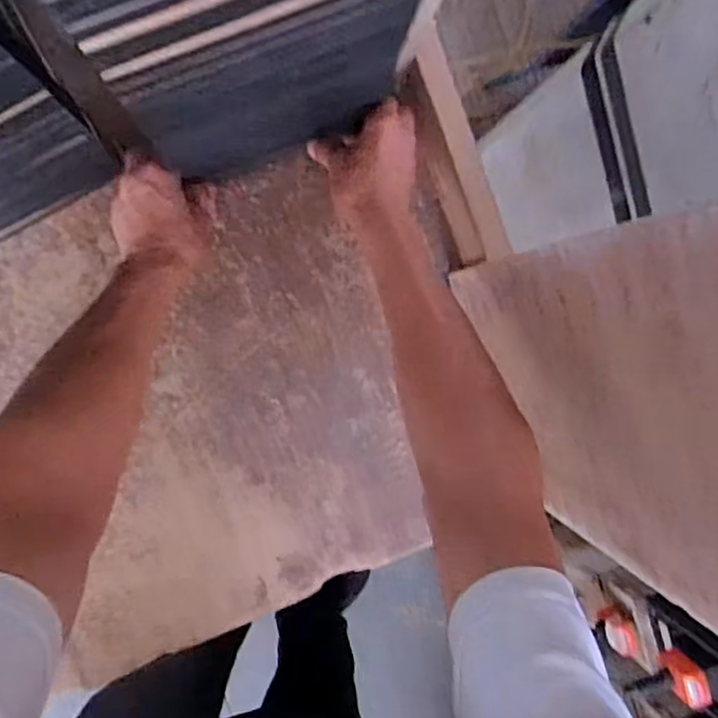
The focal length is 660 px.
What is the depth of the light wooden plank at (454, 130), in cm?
60.0
